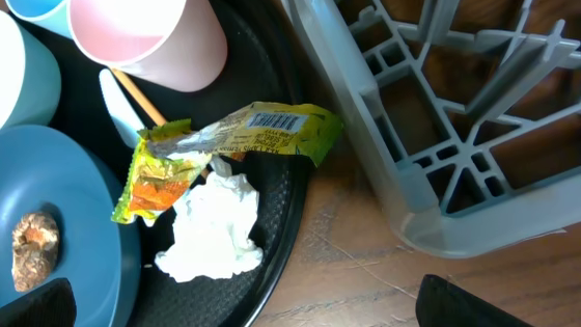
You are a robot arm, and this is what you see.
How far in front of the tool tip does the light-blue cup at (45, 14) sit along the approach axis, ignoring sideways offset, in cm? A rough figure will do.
16 cm
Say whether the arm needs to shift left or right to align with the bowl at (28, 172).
left
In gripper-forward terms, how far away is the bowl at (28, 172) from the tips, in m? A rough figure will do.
0.19 m
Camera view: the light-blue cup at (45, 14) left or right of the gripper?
left
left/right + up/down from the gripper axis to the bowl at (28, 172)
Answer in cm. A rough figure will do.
left 19 cm / down 4 cm
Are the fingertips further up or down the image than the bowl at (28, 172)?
down
